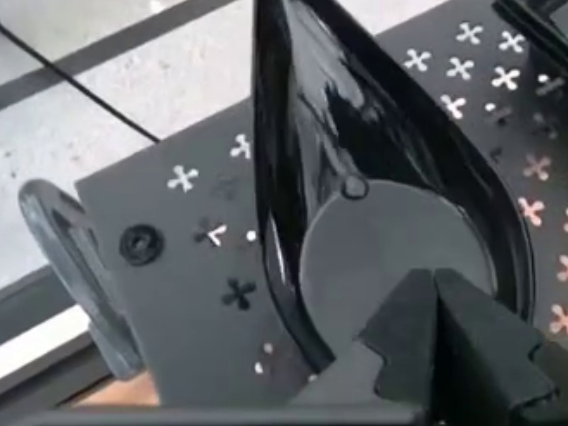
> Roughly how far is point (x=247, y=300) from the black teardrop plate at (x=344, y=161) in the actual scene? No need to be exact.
approx. 4 cm
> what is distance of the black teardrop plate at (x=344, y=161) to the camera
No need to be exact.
approx. 12 cm
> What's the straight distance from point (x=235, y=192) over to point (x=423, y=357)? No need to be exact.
approx. 7 cm
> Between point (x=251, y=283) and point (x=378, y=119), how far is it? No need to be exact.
approx. 4 cm
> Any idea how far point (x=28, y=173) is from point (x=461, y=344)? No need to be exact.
approx. 140 cm
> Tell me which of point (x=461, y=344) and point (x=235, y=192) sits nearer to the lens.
point (x=461, y=344)
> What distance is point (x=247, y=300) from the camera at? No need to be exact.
approx. 12 cm
